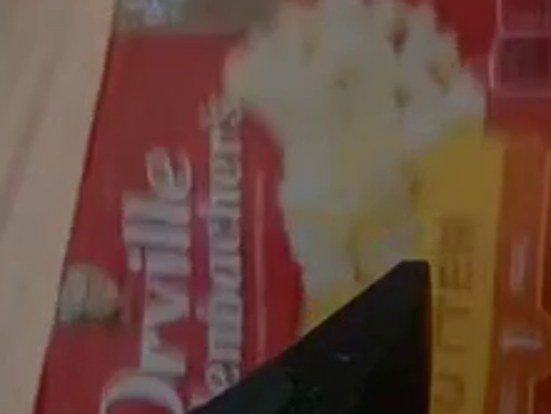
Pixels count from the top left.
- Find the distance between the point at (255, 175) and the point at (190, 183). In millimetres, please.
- roughly 12 mm
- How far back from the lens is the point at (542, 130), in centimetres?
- The camera is 11.0 cm from the point at (542, 130).
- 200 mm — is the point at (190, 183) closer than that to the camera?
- Yep.
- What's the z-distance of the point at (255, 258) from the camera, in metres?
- Around 0.130 m.
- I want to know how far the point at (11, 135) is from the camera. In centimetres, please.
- 18.4 cm.
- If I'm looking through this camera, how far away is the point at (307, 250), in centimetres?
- Somewhere near 12.6 cm.
